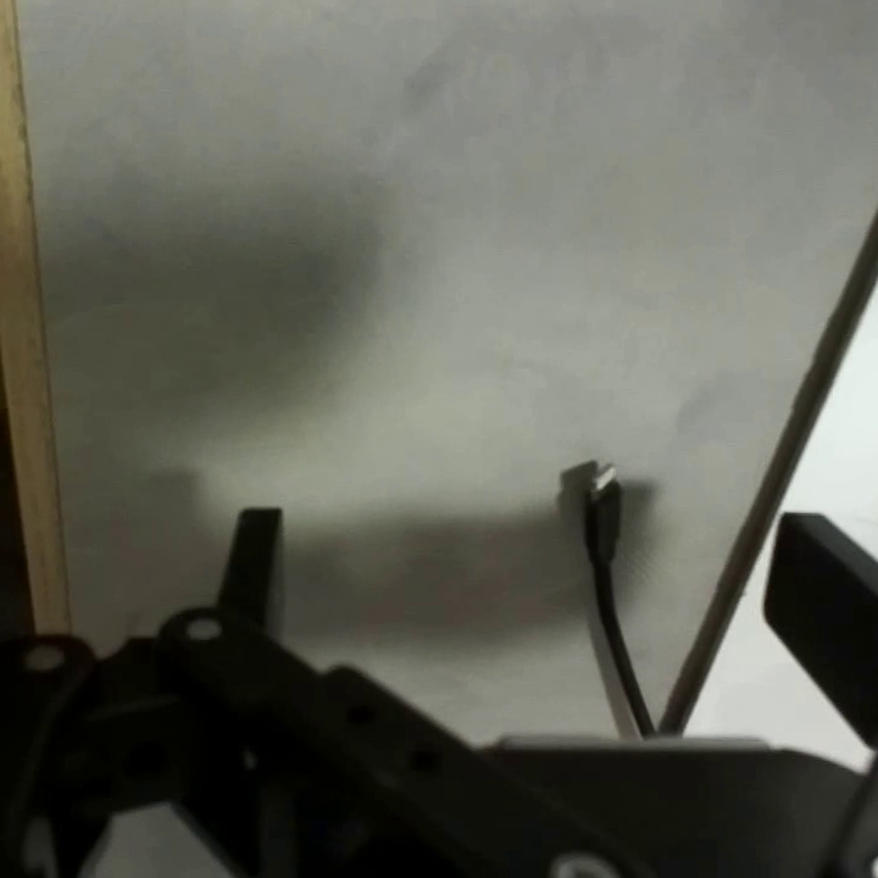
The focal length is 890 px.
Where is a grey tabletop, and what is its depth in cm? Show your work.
Location: (487, 366)
Edge pixels: (50, 370), (805, 370)
Size in the image = 805 - 50 = 755 px
Physical size: about 15.3 cm
Distance = focal length * physical size / size in the image = 890 * 15.3 / 755 = 18.0 cm
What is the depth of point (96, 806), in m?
0.112
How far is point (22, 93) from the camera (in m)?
0.157
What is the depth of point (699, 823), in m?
0.085
